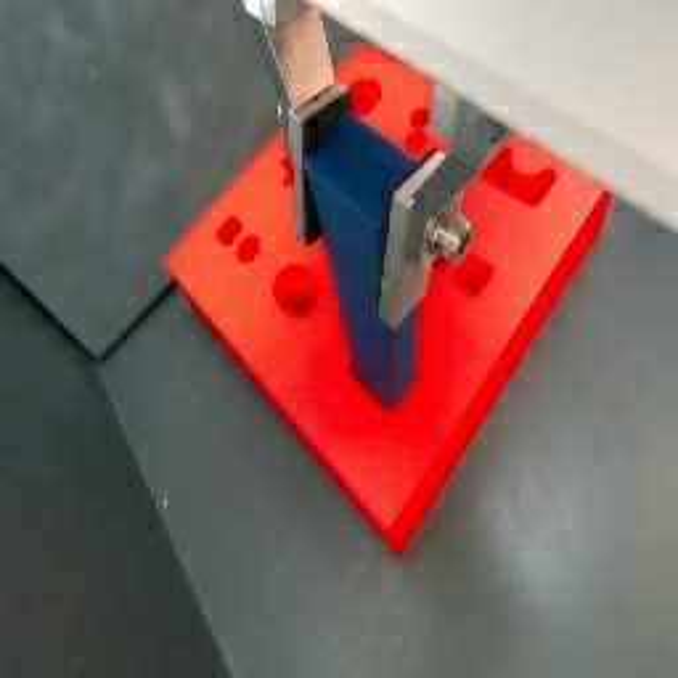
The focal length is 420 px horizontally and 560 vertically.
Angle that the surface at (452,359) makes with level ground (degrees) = 1
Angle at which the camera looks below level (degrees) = 55
